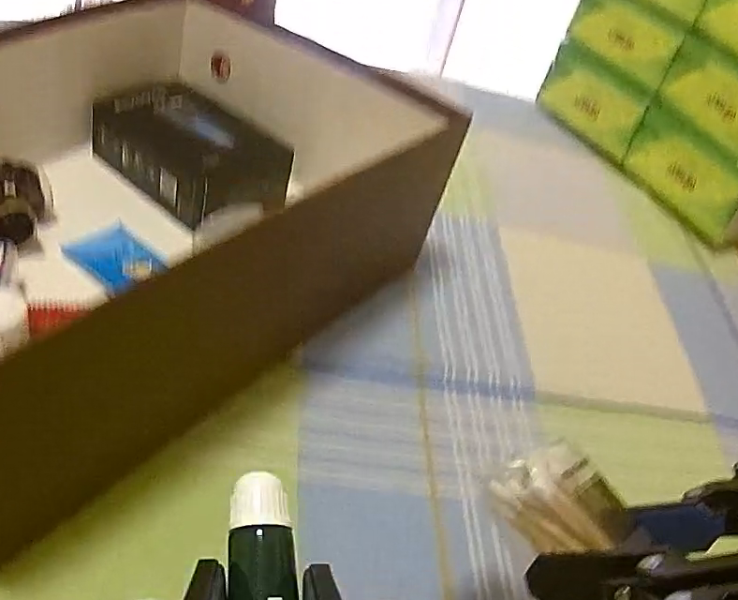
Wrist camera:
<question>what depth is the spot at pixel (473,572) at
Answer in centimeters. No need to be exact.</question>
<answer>From the lens, the spot at pixel (473,572) is about 30 centimeters away.</answer>
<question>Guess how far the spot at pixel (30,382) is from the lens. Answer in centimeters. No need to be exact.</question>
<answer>From the viewpoint of this photo, the spot at pixel (30,382) is 20 centimeters away.</answer>
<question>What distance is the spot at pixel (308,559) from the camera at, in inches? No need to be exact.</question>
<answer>The estimated depth of the spot at pixel (308,559) from the camera is 11 inches.</answer>
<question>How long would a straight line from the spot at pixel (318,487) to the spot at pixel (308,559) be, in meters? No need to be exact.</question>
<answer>A string stretched from the spot at pixel (318,487) to the spot at pixel (308,559) would measure 0.04 meters.</answer>
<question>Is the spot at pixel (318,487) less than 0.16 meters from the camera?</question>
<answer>no</answer>
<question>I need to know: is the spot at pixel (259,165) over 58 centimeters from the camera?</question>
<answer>no</answer>
